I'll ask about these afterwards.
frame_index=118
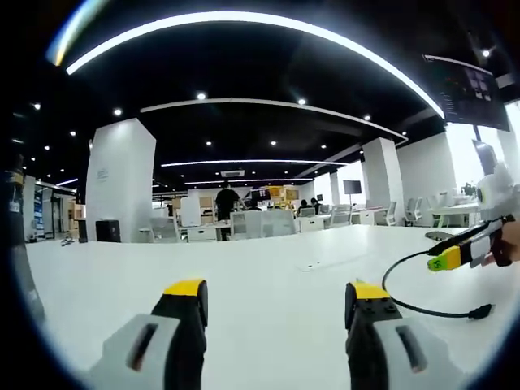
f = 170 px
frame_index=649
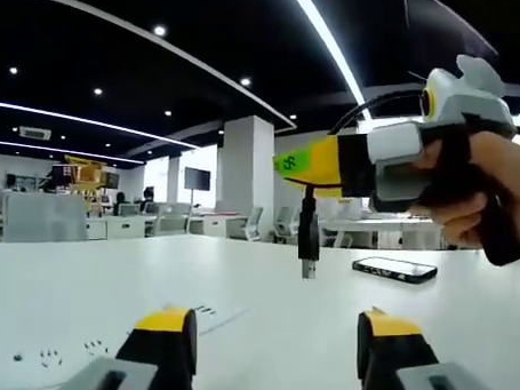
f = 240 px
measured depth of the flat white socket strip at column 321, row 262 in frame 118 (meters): 0.45
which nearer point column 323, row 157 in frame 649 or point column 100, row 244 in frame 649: point column 323, row 157 in frame 649
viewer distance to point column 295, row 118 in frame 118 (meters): 3.45
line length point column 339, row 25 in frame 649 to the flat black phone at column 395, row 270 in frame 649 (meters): 2.85
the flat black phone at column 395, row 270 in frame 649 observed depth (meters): 0.33
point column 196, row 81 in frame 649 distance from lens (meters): 3.54
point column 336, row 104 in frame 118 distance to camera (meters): 2.91
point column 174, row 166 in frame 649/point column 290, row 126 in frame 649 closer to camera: point column 290, row 126 in frame 649
